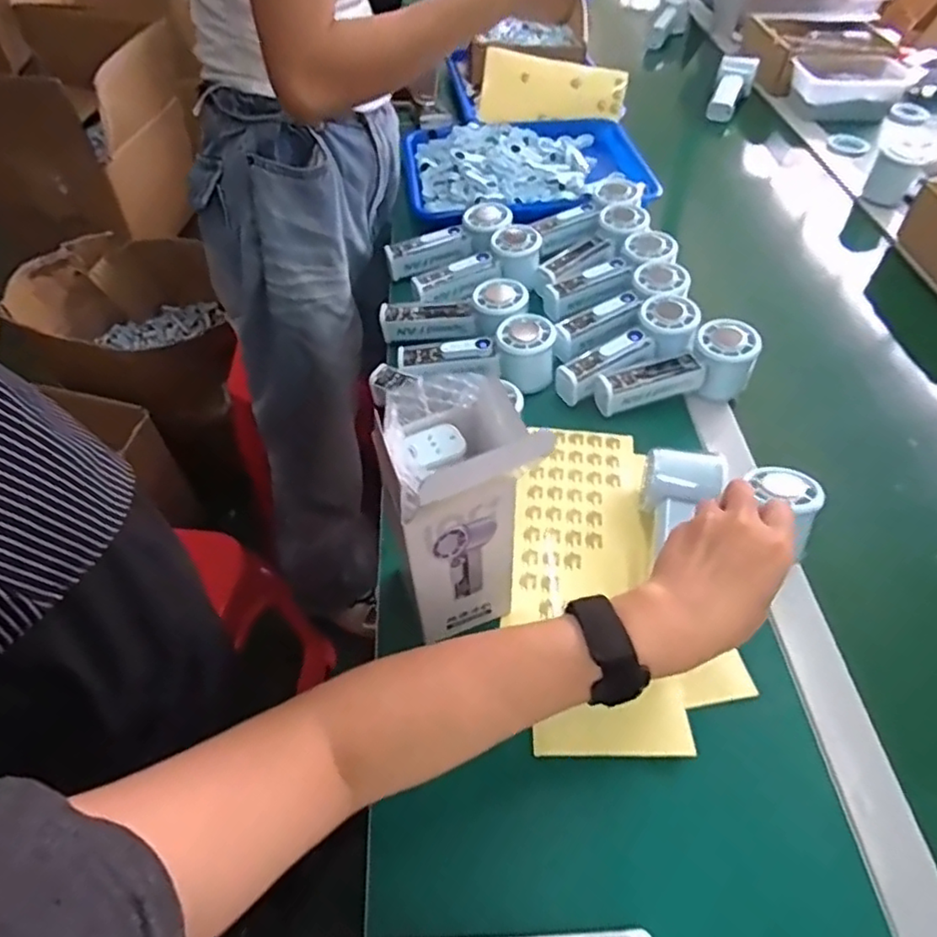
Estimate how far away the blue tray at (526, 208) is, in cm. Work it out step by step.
Edges: (404, 175), (649, 167)
Physical span ≈ 33.8 cm
Span in pixels = √((649 − 404)² + (175 − 167)²) = 245 px
Focal length ≈ 620 px
Depth = focal length × physical span / span in pixels = 620 × 33.8 / 245 = 85.5 cm
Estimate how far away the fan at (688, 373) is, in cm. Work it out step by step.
Edges: (603, 416), (760, 337)
Physical span ≈ 17.0 cm
Span in pixels = √((760 − 603)² + (416 − 337)²) = 176 px
Depth = focal length × physical span / span in pixels = 620 × 17.0 / 176 = 59.9 cm
